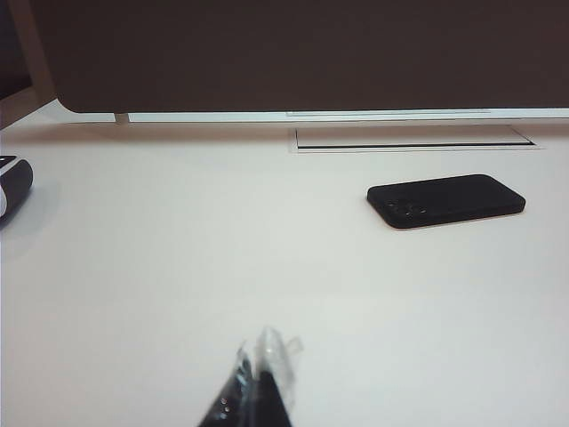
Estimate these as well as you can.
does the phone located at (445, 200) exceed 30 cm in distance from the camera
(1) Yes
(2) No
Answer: (1)
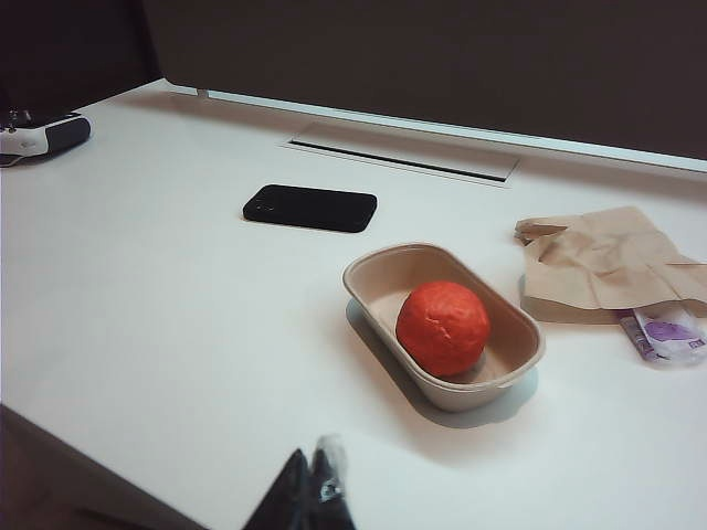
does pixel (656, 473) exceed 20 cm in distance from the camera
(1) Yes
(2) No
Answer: (1)
